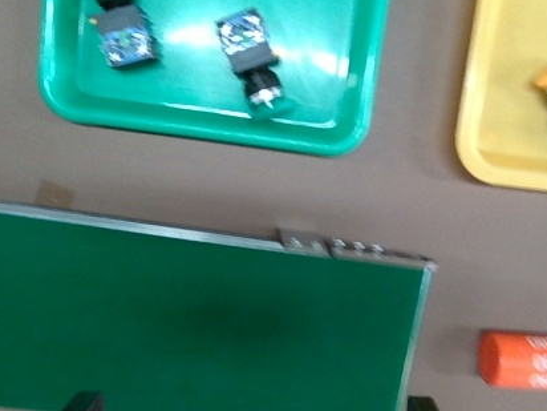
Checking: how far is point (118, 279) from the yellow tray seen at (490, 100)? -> About 0.327 meters.
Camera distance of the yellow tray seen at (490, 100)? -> The camera is 0.422 meters from the yellow tray seen at (490, 100).
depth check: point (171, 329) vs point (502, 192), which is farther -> Point (502, 192) is more distant.
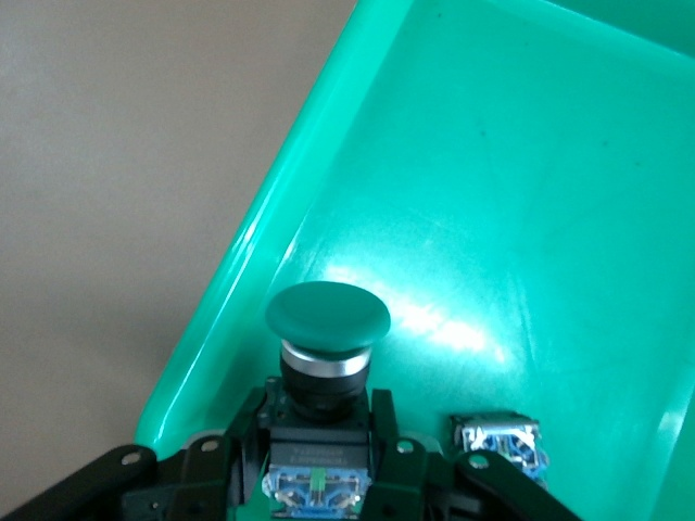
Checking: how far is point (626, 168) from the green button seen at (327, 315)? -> About 0.189 meters.
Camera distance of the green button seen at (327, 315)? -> The camera is 0.140 meters from the green button seen at (327, 315).
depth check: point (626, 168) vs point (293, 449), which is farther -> Point (626, 168) is more distant.
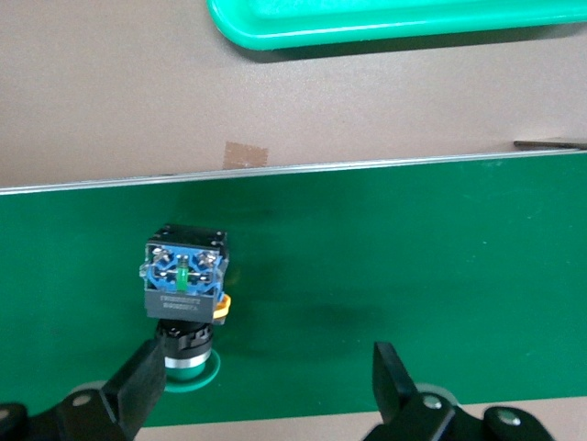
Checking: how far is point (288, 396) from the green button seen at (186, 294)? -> About 0.105 meters.
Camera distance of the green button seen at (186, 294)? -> The camera is 0.149 meters from the green button seen at (186, 294).
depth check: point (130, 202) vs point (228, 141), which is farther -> Point (228, 141) is more distant.
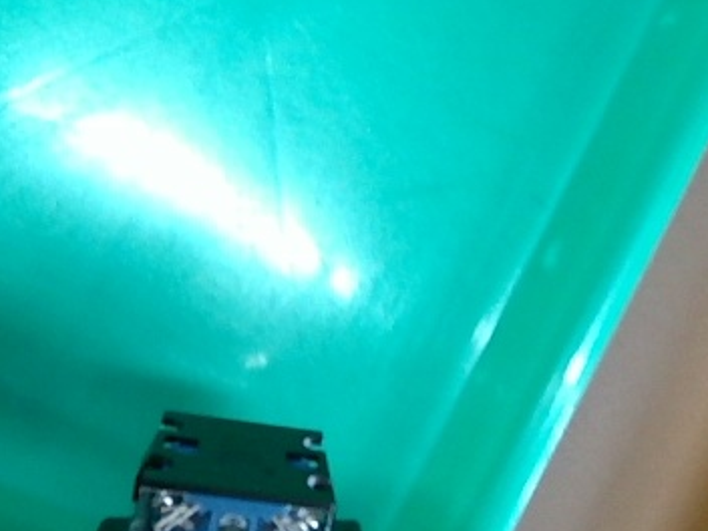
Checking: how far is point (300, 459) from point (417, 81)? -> About 0.118 meters.
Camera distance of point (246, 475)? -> The camera is 0.136 meters from point (246, 475).
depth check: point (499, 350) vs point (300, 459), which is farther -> Point (499, 350) is more distant.
